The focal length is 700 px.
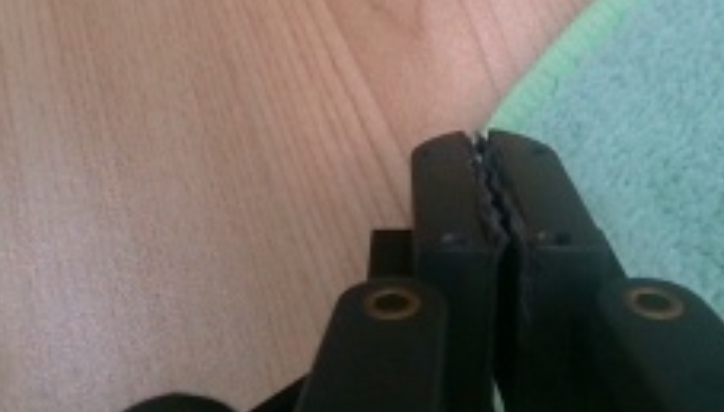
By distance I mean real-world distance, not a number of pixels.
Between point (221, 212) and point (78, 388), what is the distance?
37mm

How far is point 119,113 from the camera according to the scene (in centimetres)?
13.7

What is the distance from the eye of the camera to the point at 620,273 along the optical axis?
0.251 ft

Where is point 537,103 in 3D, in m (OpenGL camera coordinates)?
(0.029, 0.017, -0.113)

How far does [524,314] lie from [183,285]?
70mm

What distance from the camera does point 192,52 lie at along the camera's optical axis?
13.9 cm

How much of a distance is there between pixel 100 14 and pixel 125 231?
47 millimetres

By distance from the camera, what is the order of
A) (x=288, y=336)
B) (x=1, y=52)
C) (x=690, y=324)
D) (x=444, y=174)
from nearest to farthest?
(x=690, y=324) → (x=444, y=174) → (x=288, y=336) → (x=1, y=52)

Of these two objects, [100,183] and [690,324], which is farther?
[100,183]

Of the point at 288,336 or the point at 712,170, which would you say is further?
the point at 288,336

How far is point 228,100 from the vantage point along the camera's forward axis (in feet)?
0.443

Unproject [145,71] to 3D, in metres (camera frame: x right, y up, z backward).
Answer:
(-0.042, 0.027, -0.139)

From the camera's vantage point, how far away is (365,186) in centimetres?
12.7

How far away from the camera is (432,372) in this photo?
2.48 inches

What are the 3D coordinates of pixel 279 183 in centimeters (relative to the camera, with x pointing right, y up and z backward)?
(-1.5, 0.4, -12.9)

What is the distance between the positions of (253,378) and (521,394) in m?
0.056

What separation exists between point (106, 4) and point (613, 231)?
0.110 meters

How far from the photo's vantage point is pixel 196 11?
141 mm

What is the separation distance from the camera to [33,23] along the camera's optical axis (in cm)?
14.4

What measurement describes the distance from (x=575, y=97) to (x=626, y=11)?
0.109 ft

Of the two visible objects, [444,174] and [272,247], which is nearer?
[444,174]

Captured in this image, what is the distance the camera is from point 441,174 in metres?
0.092

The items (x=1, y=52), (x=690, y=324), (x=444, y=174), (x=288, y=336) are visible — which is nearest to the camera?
(x=690, y=324)
